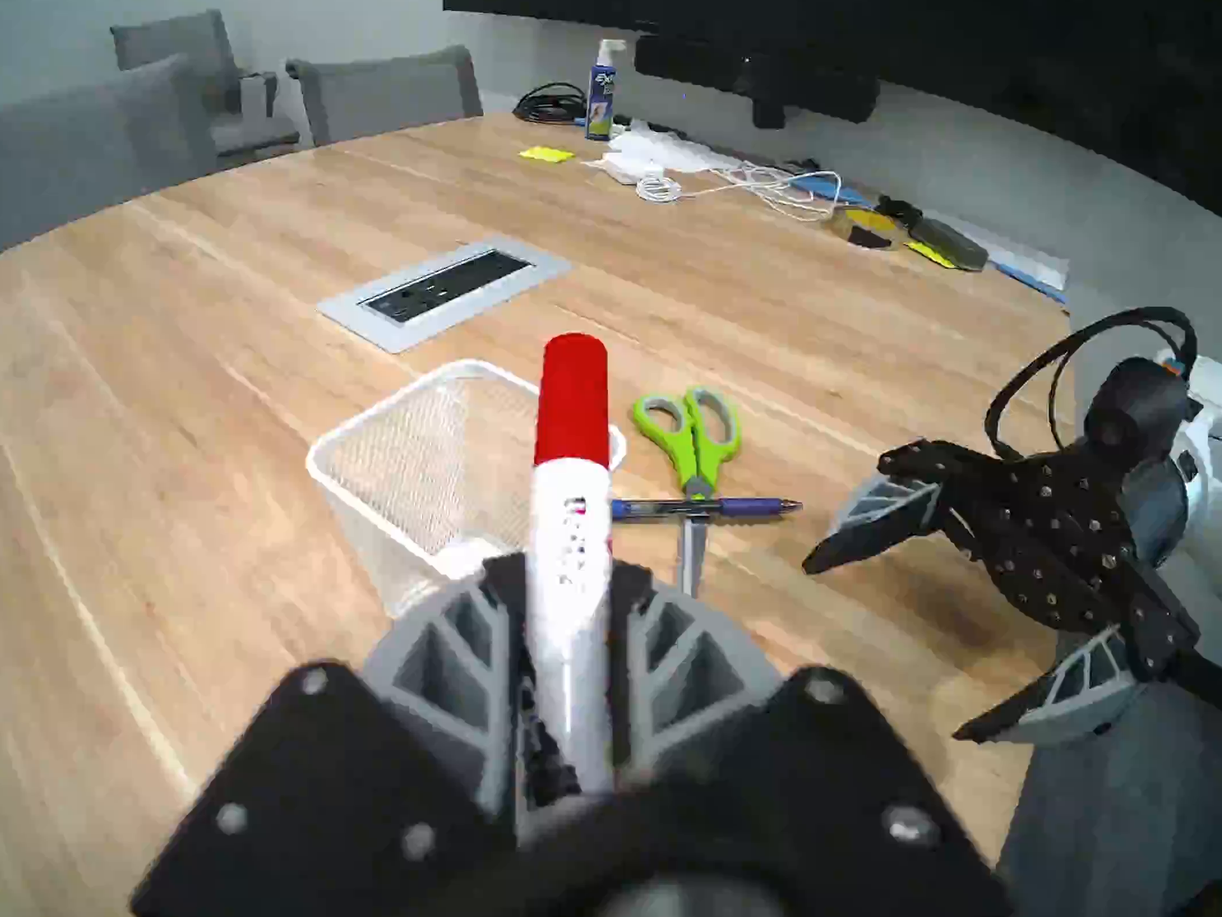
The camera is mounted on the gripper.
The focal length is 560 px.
(1) If a photographer sorted just the red cap at (572,384) and the scissors into near and far layers, would the scissors go in the background or the foreground?
Solution: the background
(2) Using a heat-style depth colormap where near is light and far is dark, would the scissors or the red cap at (572,384) be the darker patch? Answer the scissors or the red cap at (572,384).
Solution: the scissors
